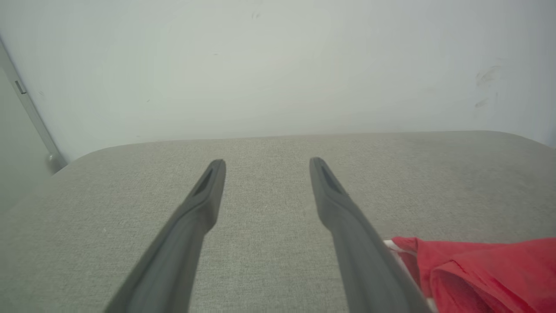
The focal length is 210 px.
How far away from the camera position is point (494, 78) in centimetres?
66.5

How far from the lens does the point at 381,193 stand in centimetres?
30.1

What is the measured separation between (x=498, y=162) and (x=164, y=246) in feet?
1.77

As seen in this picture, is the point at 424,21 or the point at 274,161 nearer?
the point at 274,161

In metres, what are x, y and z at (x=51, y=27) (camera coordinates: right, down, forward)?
(-0.578, -0.310, 0.506)

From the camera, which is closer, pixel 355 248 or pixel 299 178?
pixel 355 248

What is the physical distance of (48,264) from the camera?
0.689 feet

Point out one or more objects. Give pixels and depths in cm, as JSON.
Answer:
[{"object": "pale wall", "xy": [260, 64], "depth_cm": 58.9}]

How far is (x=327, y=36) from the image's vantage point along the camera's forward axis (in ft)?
1.86

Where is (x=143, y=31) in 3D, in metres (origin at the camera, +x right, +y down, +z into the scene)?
(-0.340, -0.298, 0.530)

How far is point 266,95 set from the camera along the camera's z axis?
0.63m

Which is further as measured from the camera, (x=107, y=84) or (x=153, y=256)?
(x=107, y=84)

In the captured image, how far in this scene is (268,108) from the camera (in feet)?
2.13

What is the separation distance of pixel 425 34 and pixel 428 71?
0.11 m

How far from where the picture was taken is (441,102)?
691 mm

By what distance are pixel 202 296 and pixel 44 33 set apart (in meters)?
0.76

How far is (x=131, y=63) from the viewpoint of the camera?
0.56 metres

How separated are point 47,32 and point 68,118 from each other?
0.24 m
